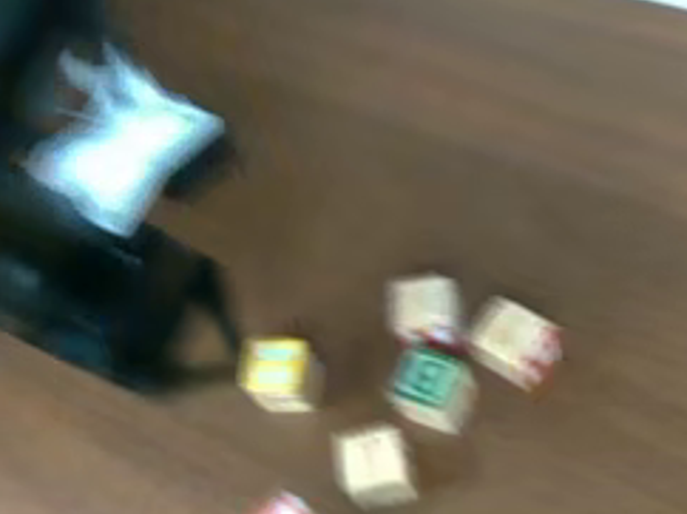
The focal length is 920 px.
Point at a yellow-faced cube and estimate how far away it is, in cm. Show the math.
Position in the image: (282, 370)
Endpoints: (242, 374), (322, 374)
Span in pixels = 322 - 242 = 80 px
True span ~ 4.4 cm
Depth = focal length * true span / span in pixels = 920 * 4.4 / 80 = 50.6 cm
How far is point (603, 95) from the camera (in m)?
0.582
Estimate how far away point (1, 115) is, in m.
0.312
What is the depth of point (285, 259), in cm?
57.8
